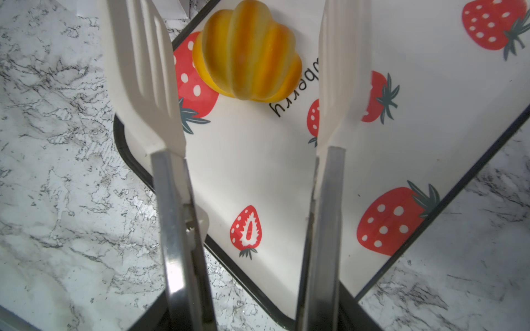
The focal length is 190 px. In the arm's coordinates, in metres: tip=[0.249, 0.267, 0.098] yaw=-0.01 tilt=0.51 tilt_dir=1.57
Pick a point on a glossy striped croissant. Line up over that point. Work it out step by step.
Glossy striped croissant: pixel (247, 62)
Where the gripper would land: (255, 219)
Error right in the picture ≈ -0.005 m
Error up in the picture ≈ 0.117 m
Picture right, in the arm's axes = (cos(yaw), sin(yaw)) = (cos(-0.01), sin(-0.01)) = (1.000, -0.010)
Picture up, in the arm's axes = (-sin(yaw), cos(yaw)) = (0.010, 1.000)
Move = error right · picture right + error up · picture up = -0.005 · (1.000, -0.010) + 0.117 · (0.010, 1.000) = (-0.004, 0.117) m
Target = tip + move = (0.249, 0.267) + (-0.004, 0.117) = (0.245, 0.384) m
Length of the move = √((-0.004)² + 0.117²) = 0.117 m
Already lined up (within 0.02 m)? 0.117 ≥ 0.02, so no
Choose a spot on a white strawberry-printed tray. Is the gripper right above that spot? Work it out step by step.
White strawberry-printed tray: pixel (450, 95)
Where the gripper would land: (255, 219)
Error right in the picture ≈ 0.186 m
Error up in the picture ≈ 0.109 m
Picture right, in the arm's axes = (cos(yaw), sin(yaw)) = (cos(-0.01), sin(-0.01)) = (1.000, -0.010)
Picture up, in the arm's axes = (-sin(yaw), cos(yaw)) = (0.010, 1.000)
Move = error right · picture right + error up · picture up = 0.186 · (1.000, -0.010) + 0.109 · (0.010, 1.000) = (0.187, 0.107) m
Target = tip + move = (0.249, 0.267) + (0.187, 0.107) = (0.436, 0.374) m
Length of the move = √(0.187² + 0.107²) = 0.215 m
Lined up (within 0.02 m)? 0.215 ≥ 0.02, so no
